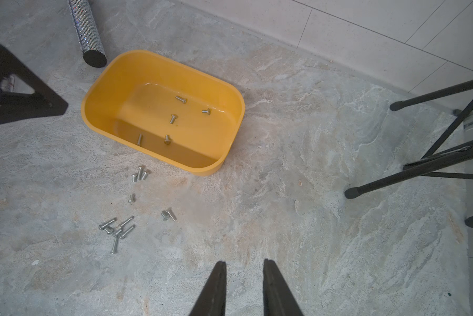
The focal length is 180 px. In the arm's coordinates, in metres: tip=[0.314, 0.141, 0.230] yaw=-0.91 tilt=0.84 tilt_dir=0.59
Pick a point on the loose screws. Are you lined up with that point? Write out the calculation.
Loose screws: pixel (117, 231)
Going straight down, the gripper lands at: (235, 250)
Offset right in the picture ≈ -0.194 m
Offset up in the picture ≈ 0.026 m
Picture right, in the arm's axes = (cos(yaw), sin(yaw)) = (cos(-0.91), sin(-0.91)) = (0.614, -0.790)
Picture up, in the arm's axes = (-sin(yaw), cos(yaw)) = (0.790, 0.614)
Move = offset right · picture right + offset up · picture up = -0.194 · (0.614, -0.790) + 0.026 · (0.790, 0.614) = (-0.099, 0.169) m
New position = tip + move = (0.314, 0.141) + (-0.099, 0.169) = (0.215, 0.310) m
Distance to move = √((-0.099)² + 0.169²) = 0.196 m
Lined up (within 0.02 m)? 0.196 ≥ 0.02, so no
